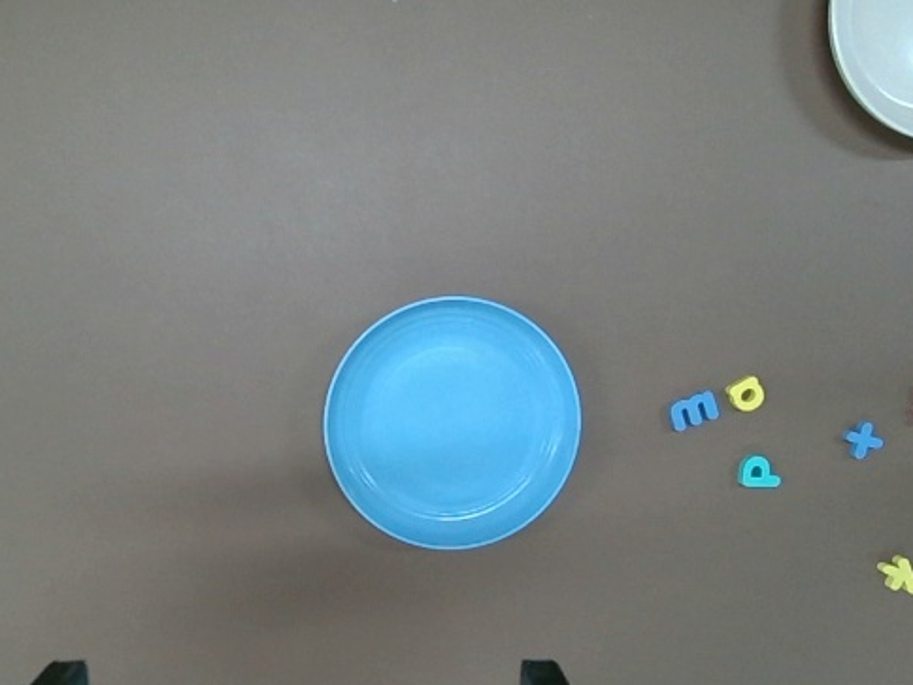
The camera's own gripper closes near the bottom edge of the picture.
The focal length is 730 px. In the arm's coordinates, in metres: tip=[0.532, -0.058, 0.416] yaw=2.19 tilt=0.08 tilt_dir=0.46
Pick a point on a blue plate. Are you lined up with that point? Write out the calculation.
Blue plate: pixel (453, 410)
Where the gripper would land: (346, 393)
Offset right in the image ≈ 0.085 m
Offset up in the image ≈ -0.017 m
Image right, in the arm's axes = (cos(yaw), sin(yaw)) = (cos(2.19), sin(2.19)) = (-0.580, 0.814)
Image up, in the arm's axes = (-sin(yaw), cos(yaw)) = (-0.814, -0.580)
Move = offset right × image right + offset up × image up = 0.085 × (-0.580, 0.814) + (-0.017) × (-0.814, -0.580) = (-0.035, 0.079) m
Goal = tip + move = (0.532, -0.058) + (-0.035, 0.079) = (0.497, 0.021) m
Length of the move = √((-0.035)² + 0.079²) = 0.086 m
Lined up (within 0.02 m)? 0.086 ≥ 0.02, so no
